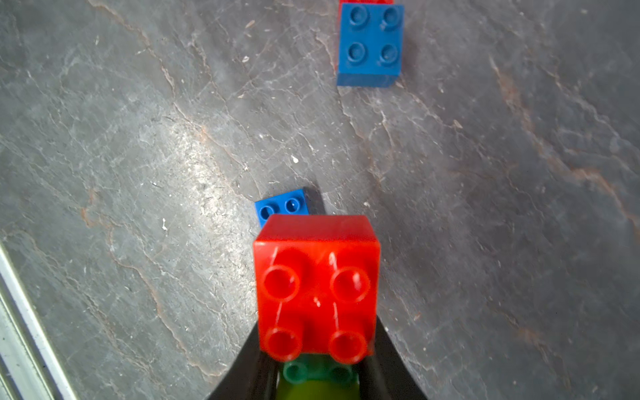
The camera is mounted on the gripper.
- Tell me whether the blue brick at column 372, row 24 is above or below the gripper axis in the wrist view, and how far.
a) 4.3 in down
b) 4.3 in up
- b)
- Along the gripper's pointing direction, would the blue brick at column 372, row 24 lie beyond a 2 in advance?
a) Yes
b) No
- a)
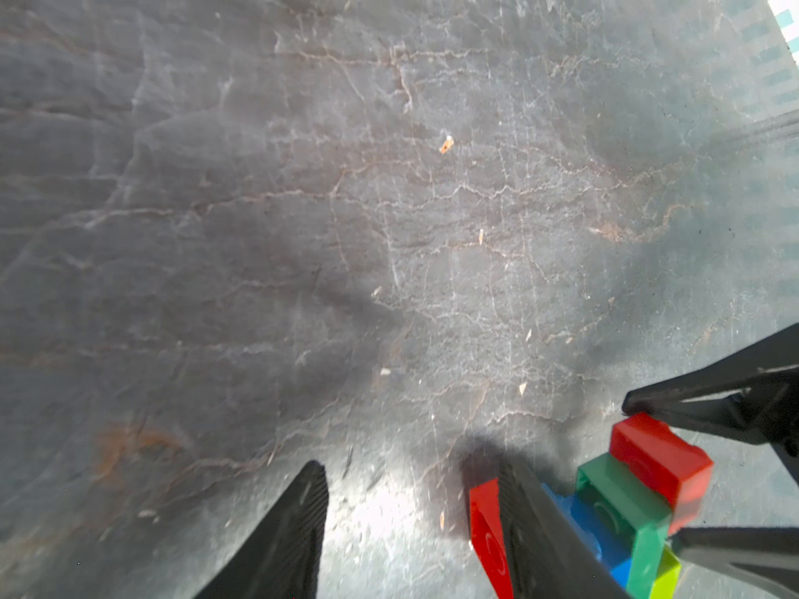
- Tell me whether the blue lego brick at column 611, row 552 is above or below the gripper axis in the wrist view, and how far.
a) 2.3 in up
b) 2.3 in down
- b)
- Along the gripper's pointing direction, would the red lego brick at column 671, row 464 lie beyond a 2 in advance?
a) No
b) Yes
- a)
